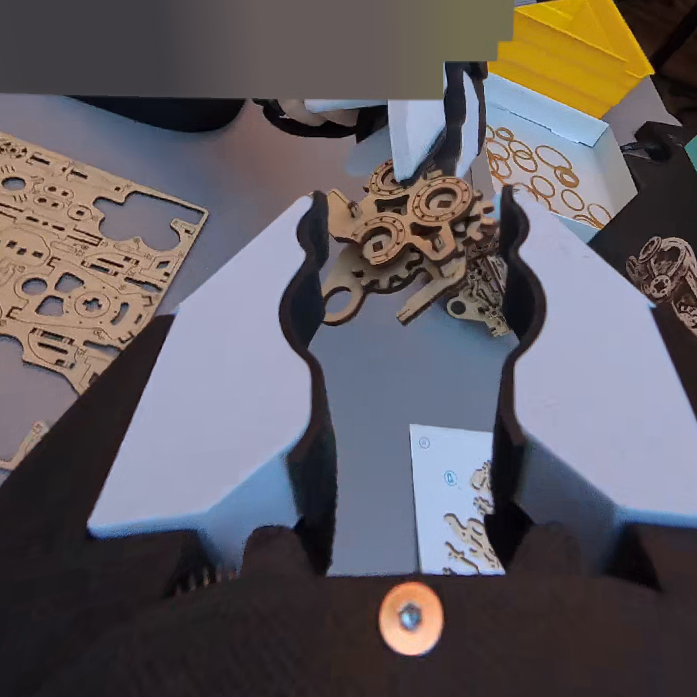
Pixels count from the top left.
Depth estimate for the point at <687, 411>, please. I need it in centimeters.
7.2
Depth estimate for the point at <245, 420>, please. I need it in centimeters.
8.0
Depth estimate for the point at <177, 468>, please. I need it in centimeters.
7.5
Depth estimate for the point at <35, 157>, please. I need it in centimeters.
31.9
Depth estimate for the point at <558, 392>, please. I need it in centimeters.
7.7
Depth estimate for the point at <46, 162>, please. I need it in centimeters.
32.0
